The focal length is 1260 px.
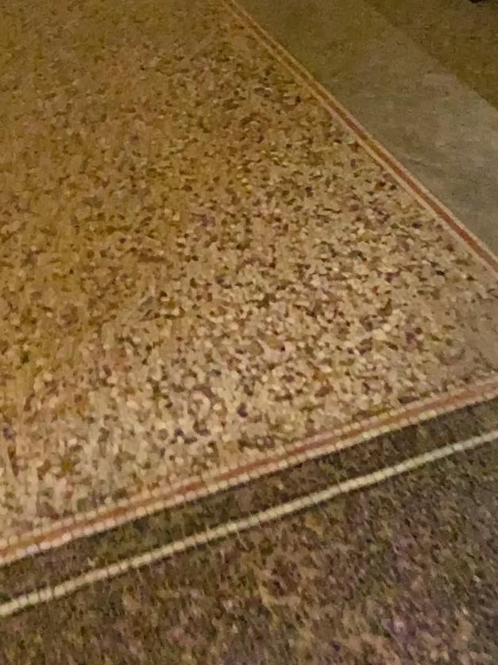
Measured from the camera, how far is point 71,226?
98.7 inches

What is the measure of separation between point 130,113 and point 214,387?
96 cm

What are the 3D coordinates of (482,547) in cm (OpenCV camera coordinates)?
(33, 30, 180)

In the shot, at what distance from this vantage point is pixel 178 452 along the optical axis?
6.55ft

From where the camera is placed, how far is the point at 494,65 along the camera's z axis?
10.7 feet

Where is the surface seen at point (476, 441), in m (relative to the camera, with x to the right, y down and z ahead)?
(0.35, 0.17, 1.97)

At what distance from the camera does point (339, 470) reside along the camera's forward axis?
1938 millimetres

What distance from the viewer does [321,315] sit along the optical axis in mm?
2235

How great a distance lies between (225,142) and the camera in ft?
8.92

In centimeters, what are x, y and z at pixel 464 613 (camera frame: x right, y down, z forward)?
(29, 37, 172)

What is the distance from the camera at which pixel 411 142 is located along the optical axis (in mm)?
2654

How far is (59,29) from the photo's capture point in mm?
3186

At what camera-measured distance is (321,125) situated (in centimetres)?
275
